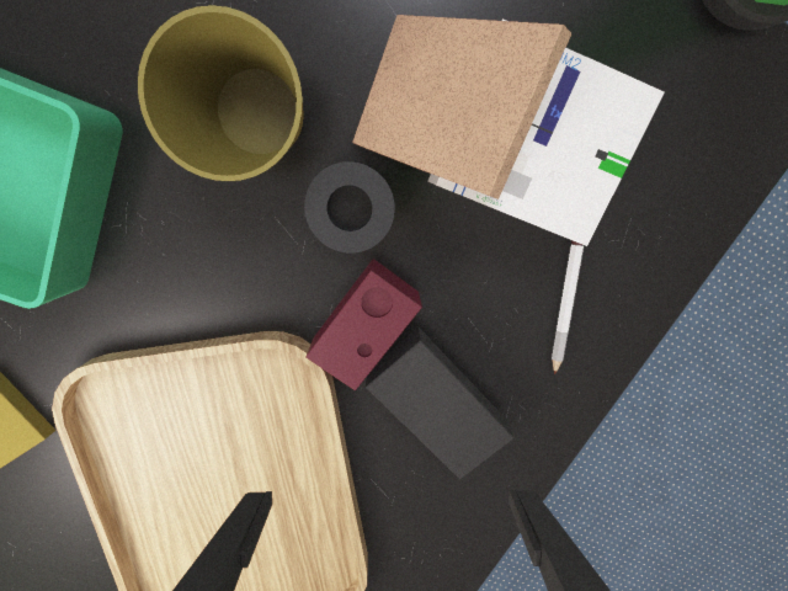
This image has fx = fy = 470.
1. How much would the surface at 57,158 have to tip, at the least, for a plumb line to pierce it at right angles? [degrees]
0
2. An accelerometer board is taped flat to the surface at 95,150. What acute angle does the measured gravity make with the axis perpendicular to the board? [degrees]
90
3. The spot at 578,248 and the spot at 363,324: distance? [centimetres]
16.9
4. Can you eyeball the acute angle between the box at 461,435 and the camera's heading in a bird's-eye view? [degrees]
40
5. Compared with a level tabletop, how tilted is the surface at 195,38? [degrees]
80
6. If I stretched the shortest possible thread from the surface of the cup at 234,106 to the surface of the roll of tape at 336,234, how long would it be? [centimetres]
2.5
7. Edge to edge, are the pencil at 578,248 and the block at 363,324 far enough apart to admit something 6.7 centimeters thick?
yes
